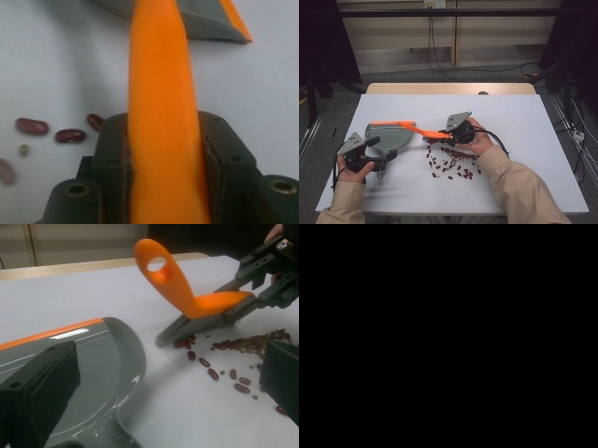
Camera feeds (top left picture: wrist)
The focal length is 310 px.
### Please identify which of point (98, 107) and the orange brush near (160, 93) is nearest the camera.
the orange brush near (160, 93)

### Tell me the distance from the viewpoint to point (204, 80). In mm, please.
199 mm

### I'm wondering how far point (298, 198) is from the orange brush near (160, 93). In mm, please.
43 mm

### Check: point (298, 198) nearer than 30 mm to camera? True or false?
false

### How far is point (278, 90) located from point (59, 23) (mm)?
148 mm

